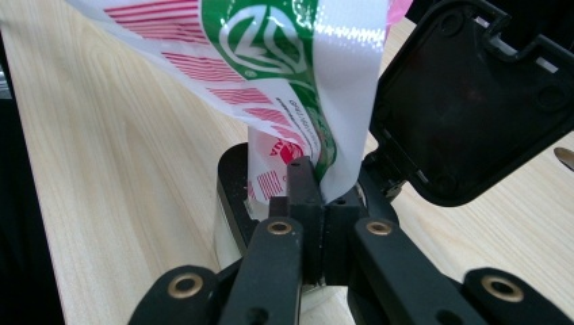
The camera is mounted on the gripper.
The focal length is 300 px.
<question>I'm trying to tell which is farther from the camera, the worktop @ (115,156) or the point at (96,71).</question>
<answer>point at (96,71)</answer>
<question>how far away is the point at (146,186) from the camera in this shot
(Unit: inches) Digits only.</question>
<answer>8.3</answer>
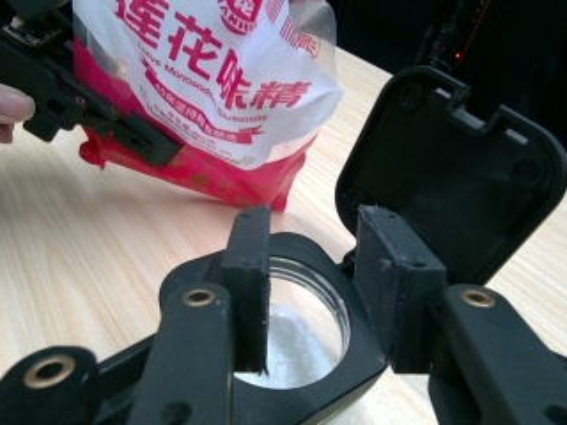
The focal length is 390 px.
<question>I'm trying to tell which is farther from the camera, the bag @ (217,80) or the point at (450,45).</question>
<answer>point at (450,45)</answer>
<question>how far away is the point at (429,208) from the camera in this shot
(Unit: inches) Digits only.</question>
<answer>5.6</answer>
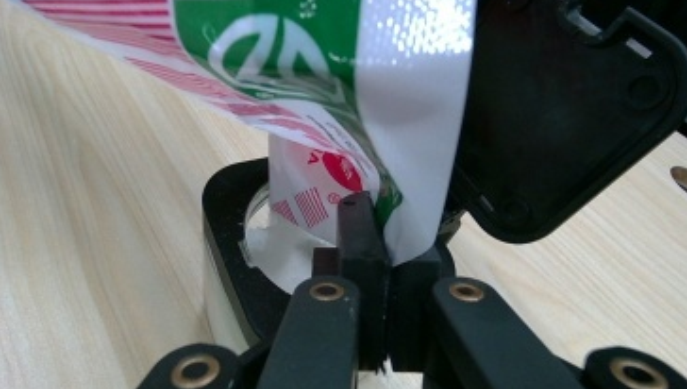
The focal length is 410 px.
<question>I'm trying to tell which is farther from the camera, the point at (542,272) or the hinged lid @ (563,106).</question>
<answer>point at (542,272)</answer>
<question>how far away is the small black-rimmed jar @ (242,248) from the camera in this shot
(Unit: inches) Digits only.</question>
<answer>4.9</answer>
